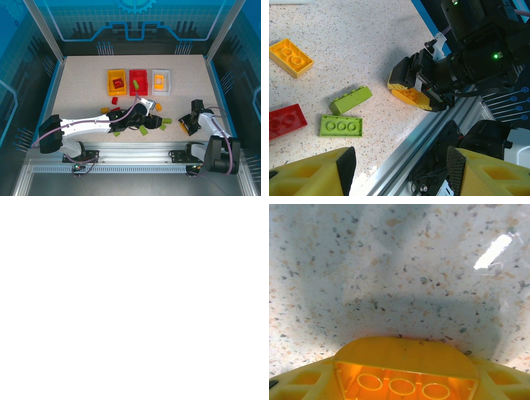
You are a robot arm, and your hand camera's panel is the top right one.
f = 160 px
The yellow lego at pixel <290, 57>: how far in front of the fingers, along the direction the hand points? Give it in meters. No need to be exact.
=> 0.16 meters.
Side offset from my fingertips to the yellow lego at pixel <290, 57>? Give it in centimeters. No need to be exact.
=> Left: 16 centimeters.
